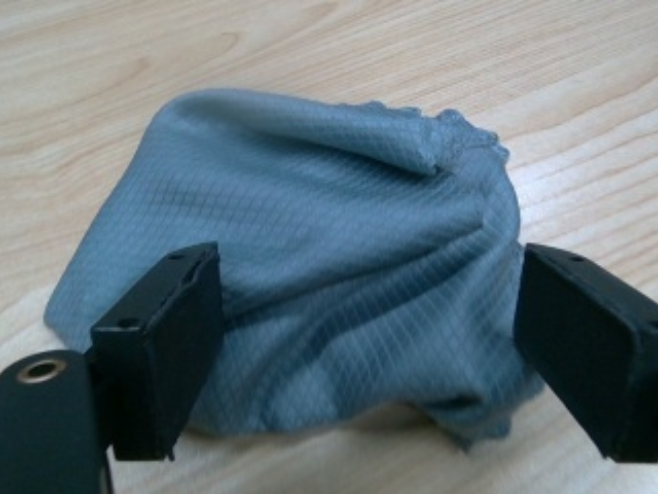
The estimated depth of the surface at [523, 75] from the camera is 188 mm.
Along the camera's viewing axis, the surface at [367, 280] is 115 mm out.
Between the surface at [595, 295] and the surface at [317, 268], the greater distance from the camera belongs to the surface at [317, 268].
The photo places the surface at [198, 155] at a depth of 129 mm.
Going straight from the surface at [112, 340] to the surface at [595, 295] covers 77 mm.
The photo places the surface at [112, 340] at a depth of 65 mm.
